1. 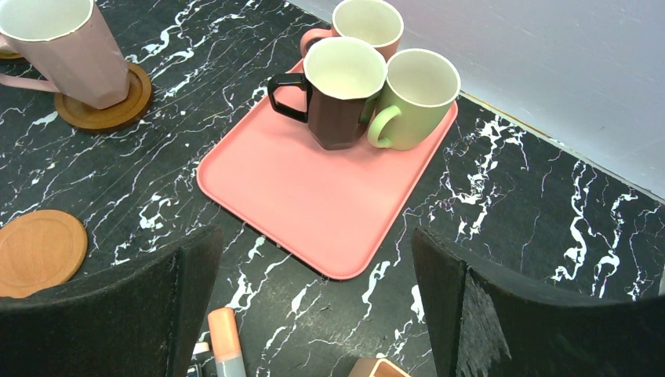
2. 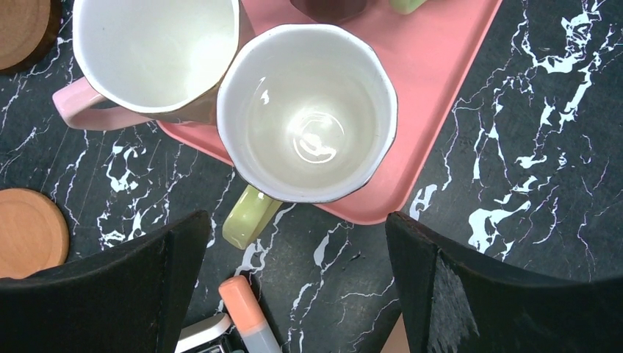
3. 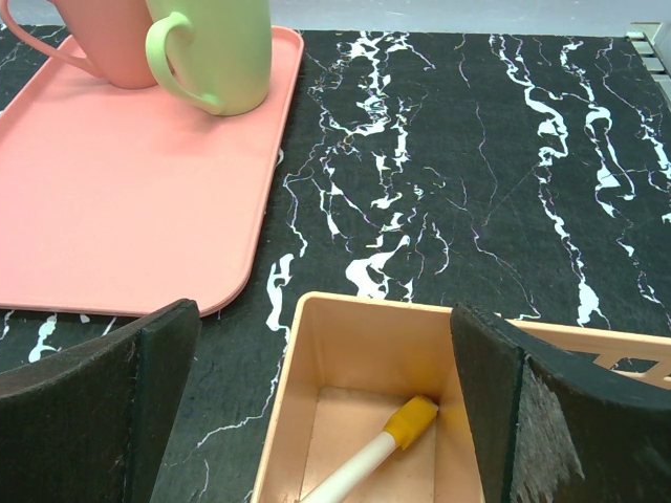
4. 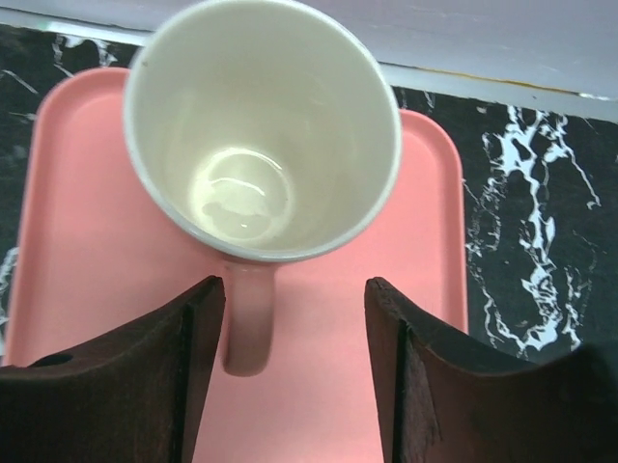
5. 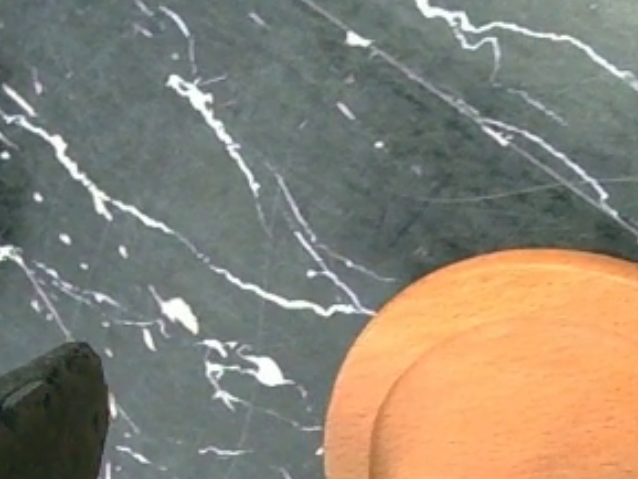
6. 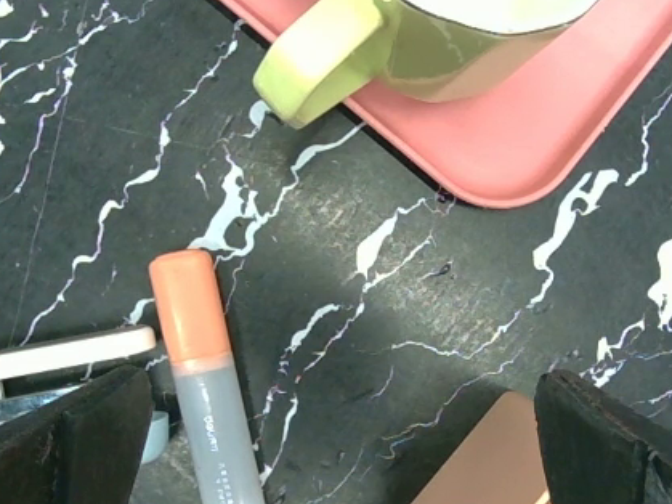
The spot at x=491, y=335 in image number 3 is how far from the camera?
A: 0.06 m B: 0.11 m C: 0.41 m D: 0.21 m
B: 0.11 m
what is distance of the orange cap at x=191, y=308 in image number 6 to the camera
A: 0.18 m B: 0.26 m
B: 0.26 m
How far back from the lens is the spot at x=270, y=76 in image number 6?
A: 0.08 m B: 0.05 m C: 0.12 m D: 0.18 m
D: 0.18 m
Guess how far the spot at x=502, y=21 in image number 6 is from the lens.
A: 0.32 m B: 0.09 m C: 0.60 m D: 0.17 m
D: 0.17 m
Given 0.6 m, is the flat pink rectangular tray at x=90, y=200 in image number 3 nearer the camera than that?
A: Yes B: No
A: Yes
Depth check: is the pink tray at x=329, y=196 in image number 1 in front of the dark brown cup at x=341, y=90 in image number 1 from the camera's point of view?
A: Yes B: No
B: No
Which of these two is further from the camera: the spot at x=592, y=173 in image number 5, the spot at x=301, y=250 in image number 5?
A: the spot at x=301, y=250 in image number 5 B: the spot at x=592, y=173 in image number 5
A: the spot at x=301, y=250 in image number 5
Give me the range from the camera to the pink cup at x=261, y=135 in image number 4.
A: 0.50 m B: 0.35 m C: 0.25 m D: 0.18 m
D: 0.18 m
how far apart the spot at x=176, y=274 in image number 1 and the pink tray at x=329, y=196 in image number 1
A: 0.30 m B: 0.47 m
A: 0.30 m
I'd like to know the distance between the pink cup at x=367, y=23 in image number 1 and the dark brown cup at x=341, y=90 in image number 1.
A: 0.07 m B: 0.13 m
B: 0.13 m
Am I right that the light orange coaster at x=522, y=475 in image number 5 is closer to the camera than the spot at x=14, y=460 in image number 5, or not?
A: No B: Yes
A: No
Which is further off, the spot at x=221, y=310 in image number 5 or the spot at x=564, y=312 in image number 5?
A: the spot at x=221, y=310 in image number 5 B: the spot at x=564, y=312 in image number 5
A: the spot at x=221, y=310 in image number 5
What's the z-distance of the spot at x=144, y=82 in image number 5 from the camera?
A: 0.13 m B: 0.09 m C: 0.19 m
C: 0.19 m
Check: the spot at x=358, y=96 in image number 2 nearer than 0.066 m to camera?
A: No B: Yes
A: No
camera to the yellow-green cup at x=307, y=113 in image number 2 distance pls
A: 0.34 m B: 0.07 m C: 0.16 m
C: 0.16 m
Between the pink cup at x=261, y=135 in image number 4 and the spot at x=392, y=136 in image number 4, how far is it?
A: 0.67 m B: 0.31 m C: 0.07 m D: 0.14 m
C: 0.07 m
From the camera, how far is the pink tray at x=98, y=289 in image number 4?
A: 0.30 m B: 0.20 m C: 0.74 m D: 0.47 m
B: 0.20 m
